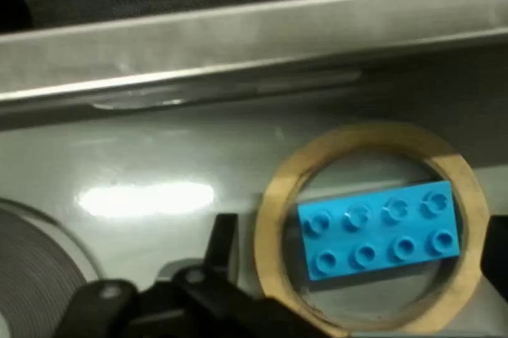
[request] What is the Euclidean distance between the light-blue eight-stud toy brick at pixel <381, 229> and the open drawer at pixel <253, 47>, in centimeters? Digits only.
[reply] 11
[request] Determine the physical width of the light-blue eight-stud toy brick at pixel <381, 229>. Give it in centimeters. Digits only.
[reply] 4
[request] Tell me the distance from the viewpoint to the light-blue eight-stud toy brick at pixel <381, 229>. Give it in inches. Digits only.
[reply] 9
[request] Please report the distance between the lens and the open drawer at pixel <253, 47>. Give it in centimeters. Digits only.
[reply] 16
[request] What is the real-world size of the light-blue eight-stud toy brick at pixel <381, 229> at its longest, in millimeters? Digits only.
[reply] 76
